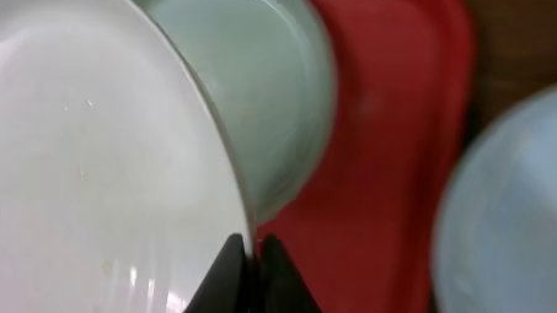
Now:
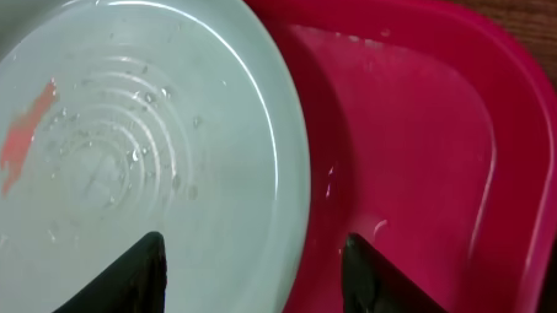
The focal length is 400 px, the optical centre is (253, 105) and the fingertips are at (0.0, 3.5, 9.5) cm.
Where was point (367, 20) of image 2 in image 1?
out of view
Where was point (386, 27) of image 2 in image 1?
out of view
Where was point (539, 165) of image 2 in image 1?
[457, 49]
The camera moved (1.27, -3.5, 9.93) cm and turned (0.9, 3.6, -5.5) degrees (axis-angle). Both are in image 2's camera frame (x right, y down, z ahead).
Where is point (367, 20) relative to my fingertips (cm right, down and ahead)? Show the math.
In image 1: out of view, so can't triangulate
Estimated depth ≈ 14.4 cm
Right of the camera = (x − centre x) × depth / focal length = (367 − 253) × 14.4 / 400 = 4.1 cm
Down from the camera = (y − centre y) × depth / focal length = (20 − 105) × 14.4 / 400 = -3.1 cm
Offset = (right, down, depth) − fingertips = (4.1, -3.1, 14.4) − (0.0, 3.5, 9.5) = (4.1, -6.6, 4.9) cm
Would closing now pinch that exact spot? no
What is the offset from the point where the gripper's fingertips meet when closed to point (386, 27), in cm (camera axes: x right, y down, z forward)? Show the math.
In image 1: out of view, so can't triangulate
Estimated depth ≈ 14.2 cm
Right of the camera = (x − centre x) × depth / focal length = (386 − 253) × 14.2 / 400 = 4.7 cm
Down from the camera = (y − centre y) × depth / focal length = (27 − 105) × 14.2 / 400 = -2.8 cm
Offset = (right, down, depth) − fingertips = (4.7, -2.8, 14.2) − (0.0, 3.5, 9.5) = (4.7, -6.3, 4.7) cm
Would closing now pinch that exact spot? no
